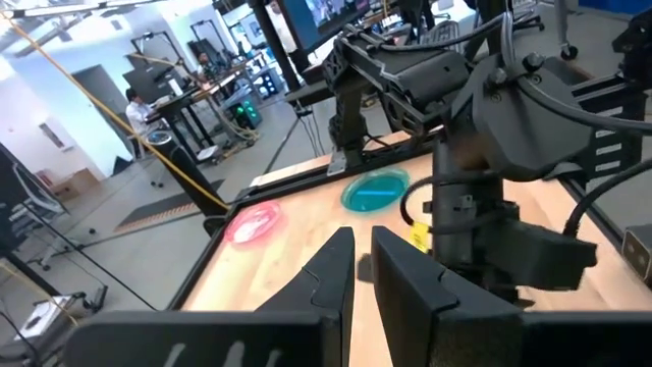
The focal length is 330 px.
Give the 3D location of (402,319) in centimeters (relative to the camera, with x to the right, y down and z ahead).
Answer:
(1.7, 3.1, 7.6)

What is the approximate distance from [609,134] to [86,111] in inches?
247.24

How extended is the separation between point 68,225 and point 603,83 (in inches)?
210.98

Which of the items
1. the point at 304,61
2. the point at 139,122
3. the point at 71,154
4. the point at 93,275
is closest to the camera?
the point at 304,61

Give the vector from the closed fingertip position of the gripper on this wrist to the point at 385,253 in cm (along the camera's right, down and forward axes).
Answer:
(0.5, -0.2, -2.2)

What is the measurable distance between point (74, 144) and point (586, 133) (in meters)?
6.206

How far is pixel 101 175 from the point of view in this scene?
5162 millimetres

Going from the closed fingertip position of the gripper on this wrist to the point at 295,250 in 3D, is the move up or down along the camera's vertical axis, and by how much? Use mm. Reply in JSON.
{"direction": "down", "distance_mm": 110}

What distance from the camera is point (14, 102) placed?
4.380 m

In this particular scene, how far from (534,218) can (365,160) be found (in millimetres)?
430

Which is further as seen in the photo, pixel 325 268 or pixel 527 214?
pixel 527 214

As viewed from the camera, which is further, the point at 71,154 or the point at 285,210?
the point at 71,154

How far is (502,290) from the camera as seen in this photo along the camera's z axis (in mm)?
246

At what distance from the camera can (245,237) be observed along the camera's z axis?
0.802 metres

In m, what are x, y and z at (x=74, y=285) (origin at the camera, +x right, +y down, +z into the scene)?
(-2.325, 0.904, 2.987)

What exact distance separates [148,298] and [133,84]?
2968 mm

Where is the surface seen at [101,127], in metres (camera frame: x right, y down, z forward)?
(-3.658, -0.953, 5.255)

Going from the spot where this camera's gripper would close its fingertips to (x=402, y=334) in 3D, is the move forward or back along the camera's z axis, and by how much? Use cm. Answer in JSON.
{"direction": "back", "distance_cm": 3.3}

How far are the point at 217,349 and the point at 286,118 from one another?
16.528 feet

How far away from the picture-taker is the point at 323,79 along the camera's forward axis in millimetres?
1276

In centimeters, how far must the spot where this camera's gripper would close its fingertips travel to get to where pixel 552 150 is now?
15.8

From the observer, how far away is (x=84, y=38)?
15.532 feet

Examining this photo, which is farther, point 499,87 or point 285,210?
point 285,210

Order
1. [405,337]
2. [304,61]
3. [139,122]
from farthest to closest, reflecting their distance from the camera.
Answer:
[139,122] > [304,61] > [405,337]

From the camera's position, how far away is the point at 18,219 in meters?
2.895

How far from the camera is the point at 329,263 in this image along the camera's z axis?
0.252ft

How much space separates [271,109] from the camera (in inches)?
222.69
